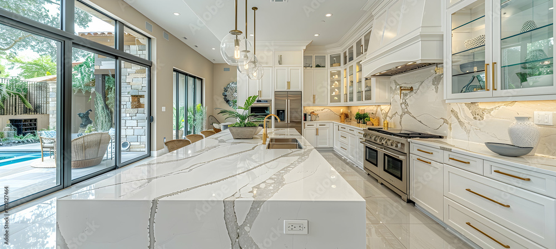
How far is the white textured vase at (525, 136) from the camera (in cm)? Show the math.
Edges: (526, 116), (526, 155)
Actual size ~ 29.7 cm
Size in the image = 155 - 116 = 39 px
Focal length ~ 220 px
Distance = focal length * actual size / size in the image = 220 * 29.7 / 39 = 167.5 cm
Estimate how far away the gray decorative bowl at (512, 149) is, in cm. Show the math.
Edges: (484, 143), (532, 149)
Actual size ~ 36.5 cm
Size in the image = sqrt((532 - 484)**2 + (149 - 143)**2) = 48 px
Distance = focal length * actual size / size in the image = 220 * 36.5 / 48 = 167.3 cm
